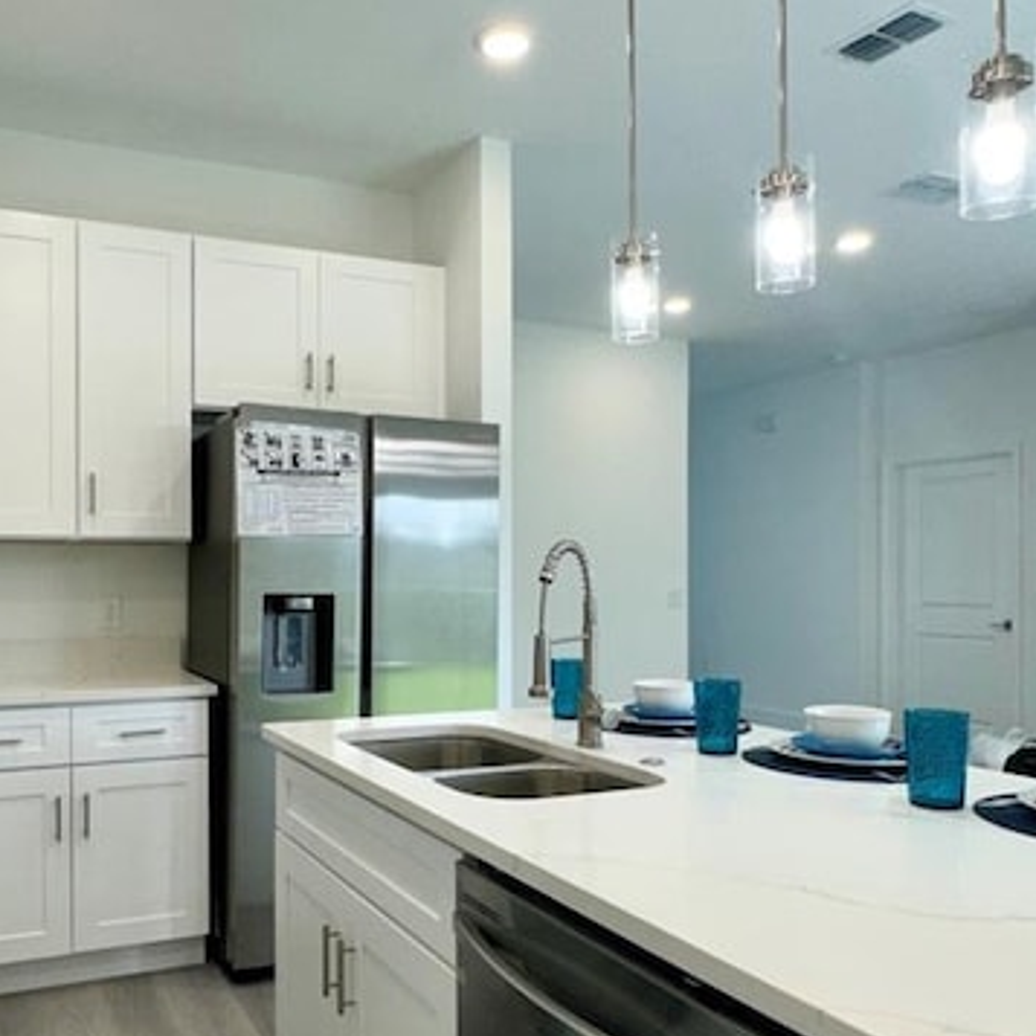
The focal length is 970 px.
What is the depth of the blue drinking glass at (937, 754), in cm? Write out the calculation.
Edge pixels: (937, 708), (934, 811)
Physical span ≈ 15.2 cm
Span in the image = sqrt((937 - 934)^2 + (811 - 708)^2) = 103 px
Distance = focal length * physical span / span in the image = 970 * 15.2 / 103 = 143.1 cm
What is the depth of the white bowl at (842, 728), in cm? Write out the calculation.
Edge pixels: (802, 724), (892, 732)
Physical span ≈ 16.5 cm
Span in the image = sqrt((892 - 802)^2 + (732 - 724)^2) = 90 px
Distance = focal length * physical span / span in the image = 970 * 16.5 / 90 = 177.8 cm
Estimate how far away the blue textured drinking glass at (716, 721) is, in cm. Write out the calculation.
Edge pixels: (719, 677), (720, 757)
Physical span ≈ 15.7 cm
Span in the image = sqrt((720 - 719)^2 + (757 - 677)^2) = 80 px
Distance = focal length * physical span / span in the image = 970 * 15.7 / 80 = 190.4 cm
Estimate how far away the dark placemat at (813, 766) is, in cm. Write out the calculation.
Edge pixels: (741, 755), (904, 775)
Physical span ≈ 28.1 cm
Span in the image = sqrt((904 - 741)^2 + (775 - 755)^2) = 164 px
Distance = focal length * physical span / span in the image = 970 * 28.1 / 164 = 166.2 cm
